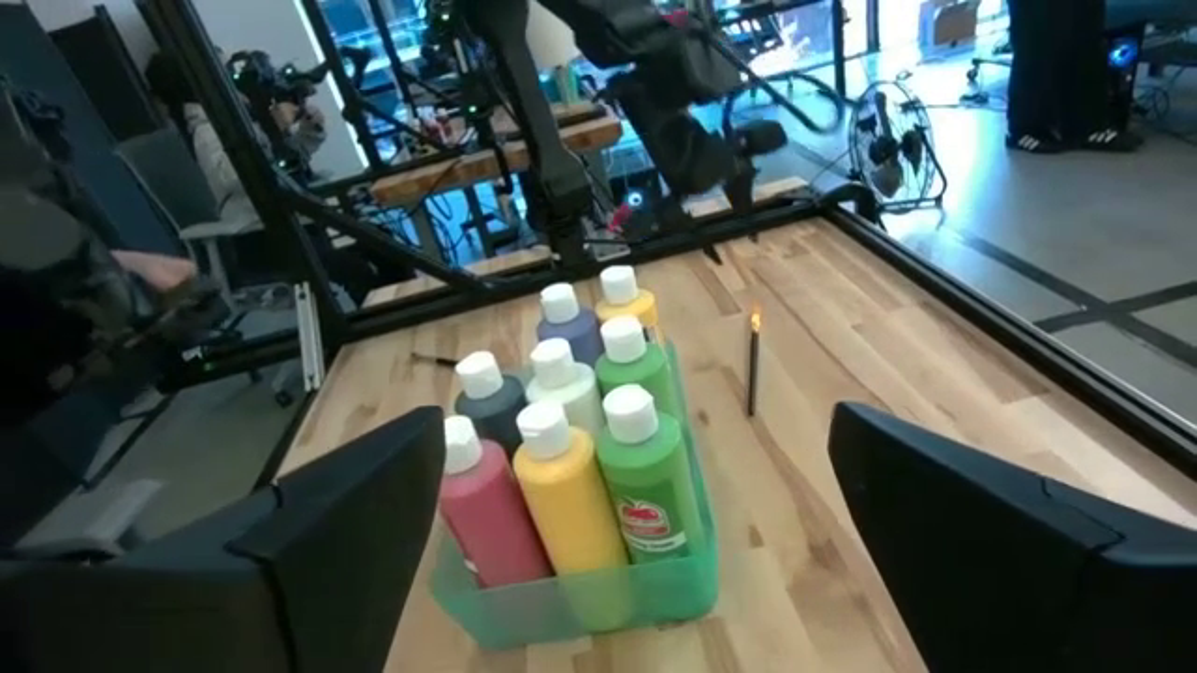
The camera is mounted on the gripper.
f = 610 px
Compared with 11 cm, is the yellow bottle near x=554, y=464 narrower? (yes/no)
yes

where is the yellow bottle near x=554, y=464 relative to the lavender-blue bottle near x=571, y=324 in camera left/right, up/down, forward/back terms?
0.4 cm to the left, then 8.0 cm down, then 13.5 cm back

